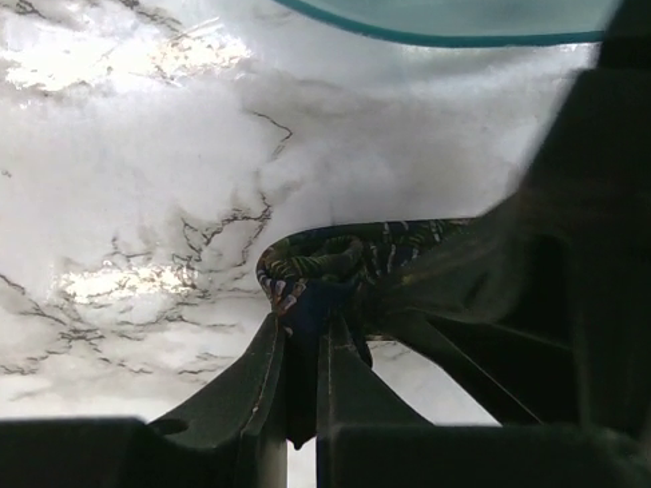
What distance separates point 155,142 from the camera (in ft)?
0.568

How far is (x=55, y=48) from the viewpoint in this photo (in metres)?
0.162

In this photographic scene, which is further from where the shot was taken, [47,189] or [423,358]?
[423,358]

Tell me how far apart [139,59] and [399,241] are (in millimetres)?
102

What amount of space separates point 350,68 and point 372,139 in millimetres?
24

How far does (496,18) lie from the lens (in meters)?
0.176

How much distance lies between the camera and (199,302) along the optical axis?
190 millimetres

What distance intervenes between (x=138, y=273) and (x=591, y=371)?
157mm

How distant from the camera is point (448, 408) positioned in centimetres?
21.5

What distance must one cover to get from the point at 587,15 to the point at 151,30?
0.475 ft

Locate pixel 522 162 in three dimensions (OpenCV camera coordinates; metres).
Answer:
(0.071, -0.029, 0.190)

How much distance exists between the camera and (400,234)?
0.590ft

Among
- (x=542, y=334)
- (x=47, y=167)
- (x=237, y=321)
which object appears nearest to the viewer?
(x=542, y=334)

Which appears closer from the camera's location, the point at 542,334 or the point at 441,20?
the point at 542,334

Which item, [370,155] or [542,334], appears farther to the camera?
[370,155]

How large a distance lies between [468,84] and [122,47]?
0.373 ft

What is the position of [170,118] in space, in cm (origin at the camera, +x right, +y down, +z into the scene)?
(-5.0, -4.1, 17.2)

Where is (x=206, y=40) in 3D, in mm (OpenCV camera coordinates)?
(-37, -64, 167)

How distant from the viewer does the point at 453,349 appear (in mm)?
135

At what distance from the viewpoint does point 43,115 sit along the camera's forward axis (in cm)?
16.7

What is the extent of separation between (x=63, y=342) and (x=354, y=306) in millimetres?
114

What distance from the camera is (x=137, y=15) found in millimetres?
163

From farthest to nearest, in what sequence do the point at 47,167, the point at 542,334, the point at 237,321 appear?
the point at 237,321
the point at 47,167
the point at 542,334
